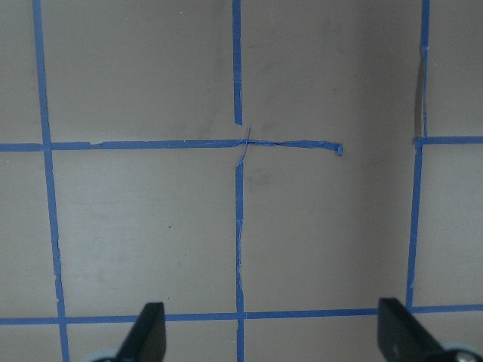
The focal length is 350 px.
- What is the two-direction offset between the gripper axis and the blue tape @ (418, 158)?
[1] right by 8.5 inches, up by 2.2 inches [2] left by 8.5 inches, down by 2.2 inches [3] right by 8.5 inches, down by 2.2 inches [4] left by 8.5 inches, up by 2.2 inches
- [1]
- At what distance from the camera does the blue tape @ (418, 158) appear?
[1] 18.2 inches [2] 47.0 inches [3] 29.3 inches [4] 11.3 inches
- [1]
